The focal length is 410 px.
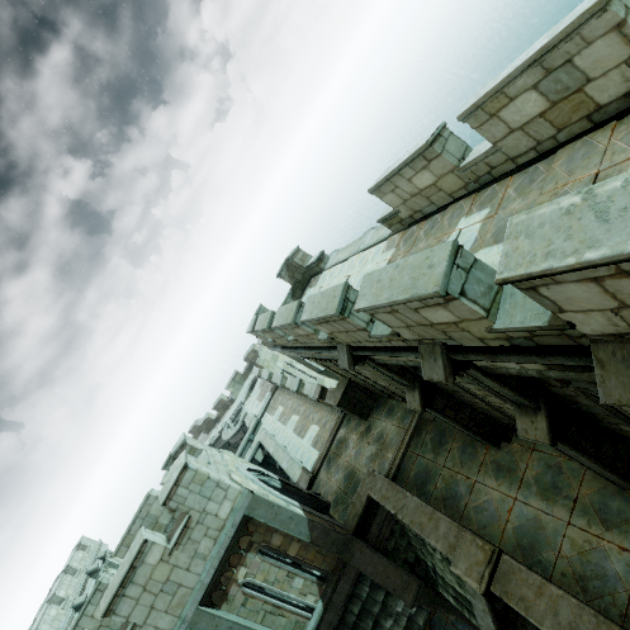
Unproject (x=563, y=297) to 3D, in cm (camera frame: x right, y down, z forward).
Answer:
(204, -15, 339)

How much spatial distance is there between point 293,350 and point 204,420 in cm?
3485

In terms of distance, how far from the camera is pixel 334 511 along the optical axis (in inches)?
603

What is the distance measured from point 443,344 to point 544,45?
3.95 m

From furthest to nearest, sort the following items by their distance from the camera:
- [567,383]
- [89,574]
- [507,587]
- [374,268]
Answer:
[89,574], [374,268], [507,587], [567,383]

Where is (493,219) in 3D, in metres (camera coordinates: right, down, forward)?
(2.95, -1.57, 6.75)

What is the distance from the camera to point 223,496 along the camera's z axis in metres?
11.4

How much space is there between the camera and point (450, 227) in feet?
26.2

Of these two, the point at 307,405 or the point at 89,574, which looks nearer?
the point at 307,405

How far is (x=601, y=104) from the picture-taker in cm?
533

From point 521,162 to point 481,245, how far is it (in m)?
1.54

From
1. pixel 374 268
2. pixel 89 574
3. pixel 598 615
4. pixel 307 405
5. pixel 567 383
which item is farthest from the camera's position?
pixel 89 574

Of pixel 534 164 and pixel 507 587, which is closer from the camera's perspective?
pixel 534 164

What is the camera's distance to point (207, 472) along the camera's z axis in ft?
37.4

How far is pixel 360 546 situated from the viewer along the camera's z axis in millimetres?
12263

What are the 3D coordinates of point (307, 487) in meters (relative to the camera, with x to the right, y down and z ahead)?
(-0.34, 7.58, 17.94)

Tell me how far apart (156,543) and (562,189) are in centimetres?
1206

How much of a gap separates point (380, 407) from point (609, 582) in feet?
31.5

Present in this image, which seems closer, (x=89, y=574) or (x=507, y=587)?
(x=507, y=587)

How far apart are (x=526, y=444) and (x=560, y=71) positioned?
7863 millimetres

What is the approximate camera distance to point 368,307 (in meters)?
5.95

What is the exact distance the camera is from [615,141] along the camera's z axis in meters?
5.16

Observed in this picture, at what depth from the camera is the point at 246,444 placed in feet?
99.1
